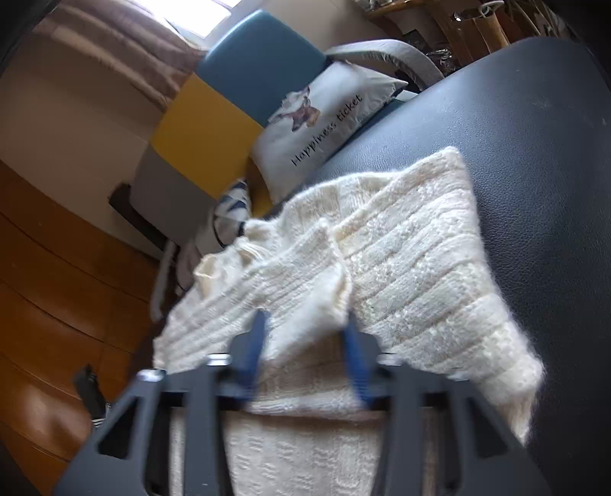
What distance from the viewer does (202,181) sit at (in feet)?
3.044

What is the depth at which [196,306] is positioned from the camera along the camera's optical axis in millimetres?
320

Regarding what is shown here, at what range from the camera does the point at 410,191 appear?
12.2cm

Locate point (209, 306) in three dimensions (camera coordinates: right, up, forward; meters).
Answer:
(-0.098, -0.055, 0.237)

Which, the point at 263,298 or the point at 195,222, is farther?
the point at 195,222

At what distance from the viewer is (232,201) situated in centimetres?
81.6

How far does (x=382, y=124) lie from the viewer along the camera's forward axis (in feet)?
0.700

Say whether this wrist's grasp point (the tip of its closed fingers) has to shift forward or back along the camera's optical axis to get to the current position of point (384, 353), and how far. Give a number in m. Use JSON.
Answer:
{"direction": "back", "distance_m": 0.048}

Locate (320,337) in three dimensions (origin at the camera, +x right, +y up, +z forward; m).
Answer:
(0.010, -0.041, 0.113)

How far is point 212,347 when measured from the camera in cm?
20.1

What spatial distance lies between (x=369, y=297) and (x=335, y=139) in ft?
1.930

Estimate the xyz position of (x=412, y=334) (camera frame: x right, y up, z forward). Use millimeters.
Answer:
(50, -35, 92)

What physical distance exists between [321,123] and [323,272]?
0.585 metres

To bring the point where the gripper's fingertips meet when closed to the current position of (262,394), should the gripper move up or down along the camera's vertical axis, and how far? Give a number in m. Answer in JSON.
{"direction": "down", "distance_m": 0.060}

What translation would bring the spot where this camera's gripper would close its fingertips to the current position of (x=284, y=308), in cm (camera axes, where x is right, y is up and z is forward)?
(-1.2, 0.2, 2.4)

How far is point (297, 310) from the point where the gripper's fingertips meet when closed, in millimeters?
10

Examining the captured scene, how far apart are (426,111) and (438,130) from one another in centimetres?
3.8

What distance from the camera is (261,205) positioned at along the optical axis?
0.811m

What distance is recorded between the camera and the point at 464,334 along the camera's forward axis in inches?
2.78

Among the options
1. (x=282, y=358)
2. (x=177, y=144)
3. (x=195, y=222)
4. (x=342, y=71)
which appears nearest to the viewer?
(x=282, y=358)

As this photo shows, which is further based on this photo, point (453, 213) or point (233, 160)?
point (233, 160)

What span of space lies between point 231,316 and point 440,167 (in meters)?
0.197

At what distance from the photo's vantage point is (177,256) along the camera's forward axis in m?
1.118

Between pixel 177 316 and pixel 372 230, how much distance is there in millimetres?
354

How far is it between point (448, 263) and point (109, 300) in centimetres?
165.3

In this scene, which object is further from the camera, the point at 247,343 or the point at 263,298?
the point at 263,298

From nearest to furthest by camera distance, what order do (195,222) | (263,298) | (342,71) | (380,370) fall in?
(380,370)
(263,298)
(342,71)
(195,222)
